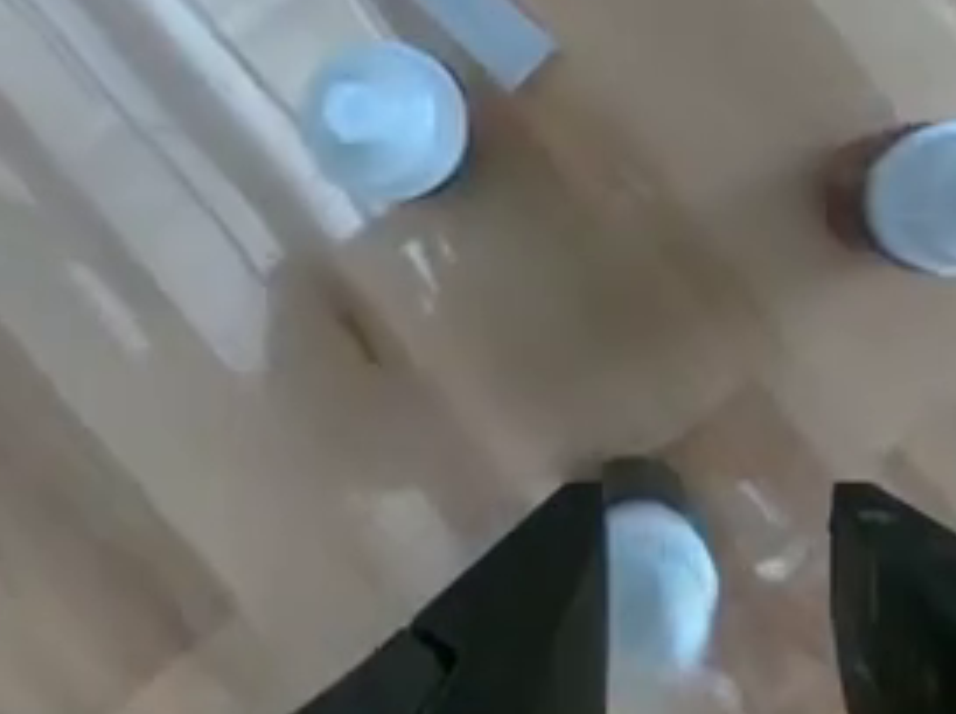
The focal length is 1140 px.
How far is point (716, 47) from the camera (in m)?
0.161
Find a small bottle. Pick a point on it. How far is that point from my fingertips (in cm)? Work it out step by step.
Where the fingertips would meet: at (729, 525), depth ≈ 10.9 cm
Small bottle: at (940, 187), depth ≈ 12.4 cm
Ahead = object depth - fingertip depth = 12.4 - 10.9 = 1.5 cm
Right of the fingertips ≈ 2.4 cm
Down from the fingertips ≈ -3.4 cm
Total distance = √(ahead² + right² + down²) = √(1.5² + 2.4² + (-3.4)²) = 4.4 cm
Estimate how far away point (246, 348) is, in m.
0.165
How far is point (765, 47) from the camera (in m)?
0.162
